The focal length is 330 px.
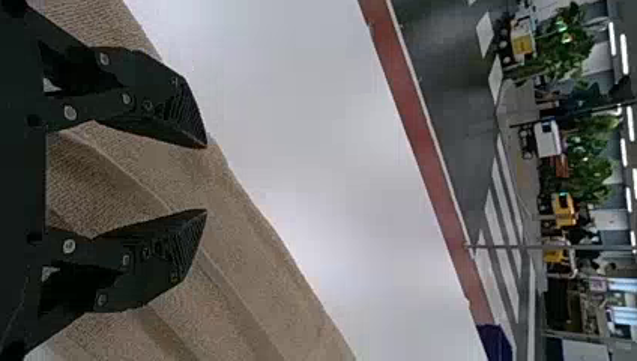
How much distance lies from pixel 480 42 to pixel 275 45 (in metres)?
6.56

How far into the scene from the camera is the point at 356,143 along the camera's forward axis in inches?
18.62

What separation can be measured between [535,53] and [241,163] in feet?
30.46

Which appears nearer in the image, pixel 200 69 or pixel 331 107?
pixel 200 69

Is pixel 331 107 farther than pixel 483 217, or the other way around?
pixel 483 217

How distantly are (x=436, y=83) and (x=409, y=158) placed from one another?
3.29 metres

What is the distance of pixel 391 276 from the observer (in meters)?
0.51

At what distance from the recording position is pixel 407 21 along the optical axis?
309.9cm

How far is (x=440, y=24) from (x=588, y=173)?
7.77 meters

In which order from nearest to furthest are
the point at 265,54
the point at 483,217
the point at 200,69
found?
the point at 200,69 → the point at 265,54 → the point at 483,217

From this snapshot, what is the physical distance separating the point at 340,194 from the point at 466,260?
364.2cm

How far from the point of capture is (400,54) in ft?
9.36

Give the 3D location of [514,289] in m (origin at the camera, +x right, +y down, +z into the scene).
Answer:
(3.124, 1.761, 5.145)

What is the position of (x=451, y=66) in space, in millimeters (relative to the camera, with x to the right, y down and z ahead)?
(1673, -1414, 4079)

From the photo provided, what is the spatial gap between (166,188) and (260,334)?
149mm

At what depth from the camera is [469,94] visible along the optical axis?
4638 millimetres

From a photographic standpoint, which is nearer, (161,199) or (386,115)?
(161,199)

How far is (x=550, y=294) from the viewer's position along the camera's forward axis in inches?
296.01

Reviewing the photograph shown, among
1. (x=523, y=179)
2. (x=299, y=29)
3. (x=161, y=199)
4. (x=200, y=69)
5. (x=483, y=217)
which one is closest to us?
(x=161, y=199)

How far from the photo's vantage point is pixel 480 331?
2163mm

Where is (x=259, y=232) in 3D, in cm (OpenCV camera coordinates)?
(-5.3, 4.8, 29.1)

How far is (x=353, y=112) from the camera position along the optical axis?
0.47m

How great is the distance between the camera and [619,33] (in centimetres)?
875.6
